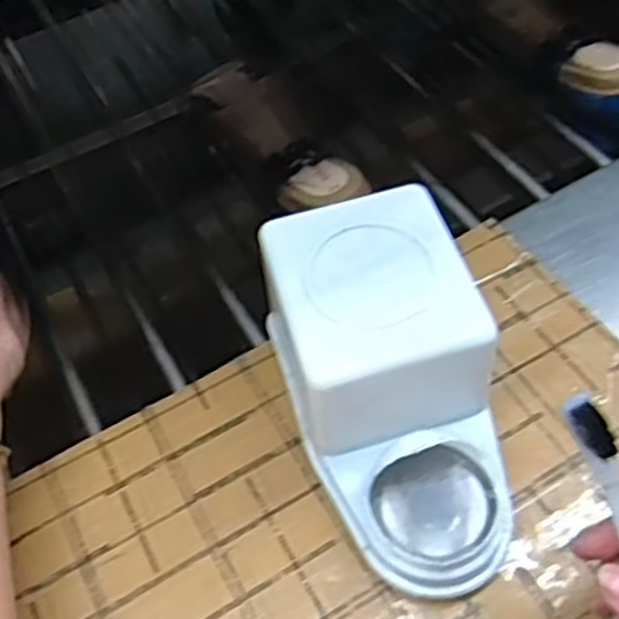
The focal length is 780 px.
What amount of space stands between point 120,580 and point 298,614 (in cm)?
9.6

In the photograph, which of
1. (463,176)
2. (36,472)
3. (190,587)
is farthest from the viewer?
(463,176)

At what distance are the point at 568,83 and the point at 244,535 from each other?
447 mm

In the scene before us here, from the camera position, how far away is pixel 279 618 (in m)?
0.404

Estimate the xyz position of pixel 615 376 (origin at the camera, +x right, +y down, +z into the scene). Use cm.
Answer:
(18.0, 3.9, 46.7)

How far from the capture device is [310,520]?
431mm

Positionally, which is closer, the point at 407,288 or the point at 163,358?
the point at 407,288

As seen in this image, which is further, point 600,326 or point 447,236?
point 600,326

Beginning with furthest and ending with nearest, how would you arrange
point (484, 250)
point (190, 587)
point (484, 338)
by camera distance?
point (484, 250) > point (190, 587) > point (484, 338)

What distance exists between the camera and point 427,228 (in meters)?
0.409

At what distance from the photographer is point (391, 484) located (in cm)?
41.7

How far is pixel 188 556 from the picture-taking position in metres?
0.425

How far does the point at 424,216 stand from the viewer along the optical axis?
1.361 ft

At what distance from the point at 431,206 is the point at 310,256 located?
74mm

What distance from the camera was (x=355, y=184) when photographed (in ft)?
1.862

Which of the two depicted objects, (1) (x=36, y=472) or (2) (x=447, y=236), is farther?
(1) (x=36, y=472)

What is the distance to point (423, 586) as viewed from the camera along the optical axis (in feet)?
1.271

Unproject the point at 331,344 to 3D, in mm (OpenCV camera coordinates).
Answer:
(10, 17, 377)

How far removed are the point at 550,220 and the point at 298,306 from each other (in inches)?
9.71

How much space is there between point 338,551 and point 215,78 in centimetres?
44.0

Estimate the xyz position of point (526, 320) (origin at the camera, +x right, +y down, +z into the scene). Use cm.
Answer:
(13.6, 0.7, 49.4)

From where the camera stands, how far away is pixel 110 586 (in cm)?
41.9

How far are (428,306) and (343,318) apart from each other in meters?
0.042
